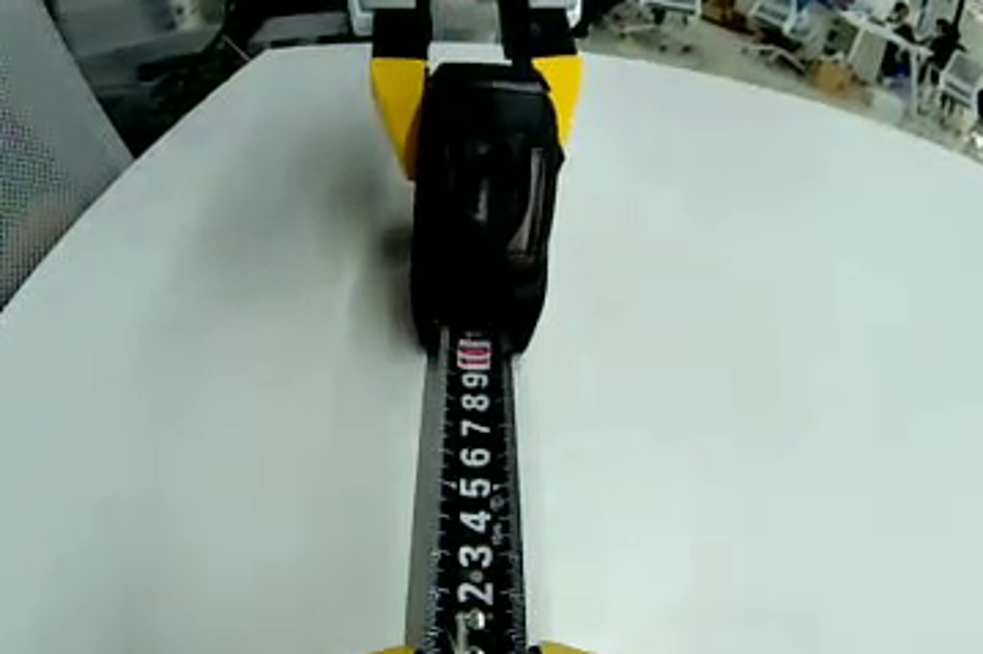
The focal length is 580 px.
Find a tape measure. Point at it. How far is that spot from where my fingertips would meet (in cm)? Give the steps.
Where the fingertips would meet: at (496, 629), depth: about 12.5 cm
Tape measure: at (475, 611), depth: about 12.4 cm
Ahead = object depth - fingertip depth = 12.4 - 12.5 = -0.1 cm
Right of the fingertips: about -0.5 cm
Down from the fingertips: about -0.6 cm
Straight-line distance = sqrt(ahead^2 + right^2 + down^2) = sqrt((-0.1)^2 + (-0.5)^2 + (-0.6)^2) = 0.8 cm
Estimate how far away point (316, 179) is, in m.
0.295
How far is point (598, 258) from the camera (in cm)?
25.4
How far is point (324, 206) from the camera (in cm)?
27.4
